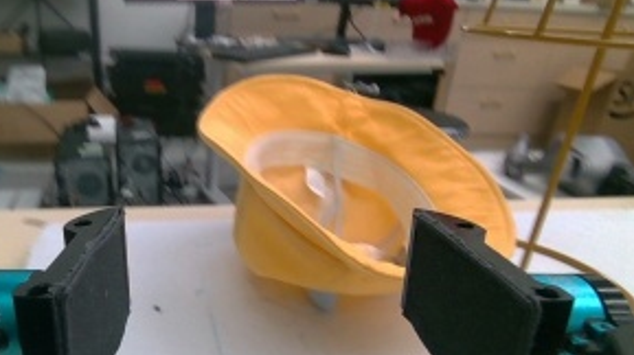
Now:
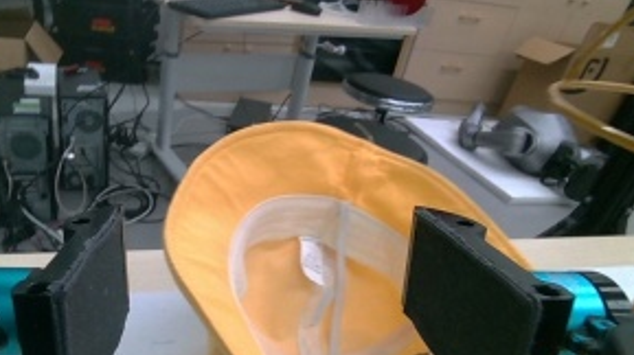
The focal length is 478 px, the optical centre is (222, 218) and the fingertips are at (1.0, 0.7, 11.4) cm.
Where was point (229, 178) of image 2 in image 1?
[245, 109]
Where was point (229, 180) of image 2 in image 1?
[245, 110]
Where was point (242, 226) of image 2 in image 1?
[256, 144]
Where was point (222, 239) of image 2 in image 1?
[241, 149]
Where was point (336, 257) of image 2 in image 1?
[334, 180]
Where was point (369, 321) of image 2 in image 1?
[364, 228]
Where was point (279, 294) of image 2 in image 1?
[292, 208]
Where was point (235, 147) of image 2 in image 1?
[248, 89]
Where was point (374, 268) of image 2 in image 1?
[364, 186]
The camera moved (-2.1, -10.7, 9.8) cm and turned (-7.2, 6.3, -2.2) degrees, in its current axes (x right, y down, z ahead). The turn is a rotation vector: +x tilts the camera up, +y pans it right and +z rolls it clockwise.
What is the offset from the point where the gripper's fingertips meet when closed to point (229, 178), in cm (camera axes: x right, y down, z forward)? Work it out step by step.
Same point in image 1: (245, 109)
Lens distortion: small
With the camera's turn undone = (245, 109) rotated by (7.2, -6.3, 2.2) degrees = (198, 43)
Shift in y = 43 - 178 = -135 px
Pixels from centre = 43 - 218 = -175 px
Depth = (focal length · move down - pixels from centre · move ahead) / shift = (478 · (-10.7) - (-175) · 9.8) / (-135) = (-5114.6 - (-1715)) / (-135) = -3399.6 / (-135) = 25.2 cm
Right of the camera = (x - centre x) · depth / focal length = (229 - 222) · 25.2 / 478 = 0.4 cm
Down from the camera = (y - centre y) · depth / focal length = (178 - 218) · 25.2 / 478 = -2.1 cm
From the fingertips = (right, down, depth) - fingertips = (0.4, -2.1, 25.2) - (1.0, 0.7, 11.4) = (-0.6, -2.8, 13.8) cm
Between the fingers? no
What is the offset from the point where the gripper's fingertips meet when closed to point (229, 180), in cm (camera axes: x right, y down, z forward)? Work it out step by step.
Same point in image 1: (245, 110)
Lens distortion: small
With the camera's turn undone = (245, 110) rotated by (7.2, -6.3, 2.2) degrees = (198, 45)
Shift in y = 45 - 180 = -135 px
Pixels from centre = 45 - 218 = -173 px
Depth = (focal length · move down - pixels from centre · move ahead) / shift = (478 · (-10.7) - (-173) · 9.8) / (-135) = (-5114.6 - (-1695.4)) / (-135) = -3419.2 / (-135) = 25.3 cm
Right of the camera = (x - centre x) · depth / focal length = (229 - 222) · 25.3 / 478 = 0.4 cm
Down from the camera = (y - centre y) · depth / focal length = (180 - 218) · 25.3 / 478 = -2.0 cm
From the fingertips = (right, down, depth) - fingertips = (0.4, -2.0, 25.3) - (1.0, 0.7, 11.4) = (-0.6, -2.7, 13.9) cm
Between the fingers? no
